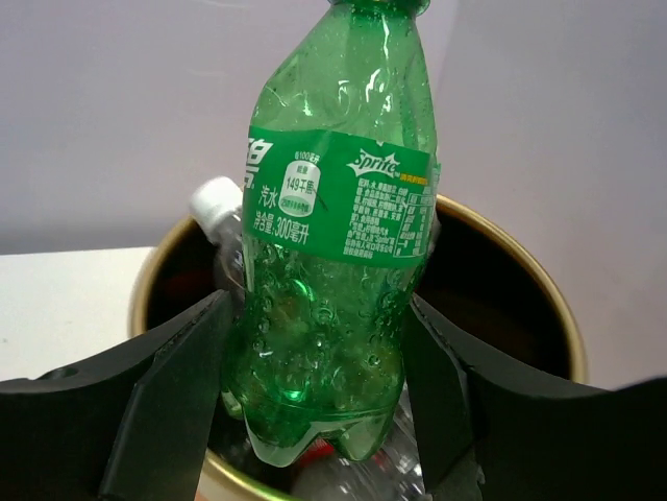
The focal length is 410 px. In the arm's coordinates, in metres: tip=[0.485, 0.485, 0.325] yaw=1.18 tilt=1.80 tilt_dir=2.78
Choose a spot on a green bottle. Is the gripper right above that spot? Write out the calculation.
Green bottle: at (344, 171)
Spot straight below the gripper: (316, 302)
Error right in the picture: about 0.003 m
Error up in the picture: about -0.006 m, ignoring height (the point only appears above the landing spot because of the viewpoint)
Picture right, in the arm's axes = (cos(yaw), sin(yaw)) = (cos(1.18), sin(1.18)) = (0.381, 0.925)
Picture up, in the arm's axes = (-sin(yaw), cos(yaw)) = (-0.925, 0.381)
Move = error right * picture right + error up * picture up = 0.003 * (0.381, 0.925) + (-0.006) * (-0.925, 0.381) = (0.007, 0.000) m
Target = tip + move = (0.485, 0.485) + (0.007, 0.000) = (0.492, 0.485) m
Length of the move = sqrt(0.007^2 + 0.000^2) = 0.007 m
Lined up (within 0.02 m)? 0.007 < 0.02, so yes
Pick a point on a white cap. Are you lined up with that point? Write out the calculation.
White cap: at (219, 197)
Spot straight below the gripper: (316, 302)
Error right in the picture: about -0.054 m
Error up in the picture: about 0.082 m
Picture right, in the arm's axes = (cos(yaw), sin(yaw)) = (cos(1.18), sin(1.18)) = (0.381, 0.925)
Picture up, in the arm's axes = (-sin(yaw), cos(yaw)) = (-0.925, 0.381)
Move = error right * picture right + error up * picture up = -0.054 * (0.381, 0.925) + 0.082 * (-0.925, 0.381) = (-0.096, -0.019) m
Target = tip + move = (0.485, 0.485) + (-0.096, -0.019) = (0.389, 0.466) m
Length of the move = sqrt((-0.096)^2 + (-0.019)^2) = 0.098 m
Lined up (within 0.02 m)? 0.098 >= 0.02, so no
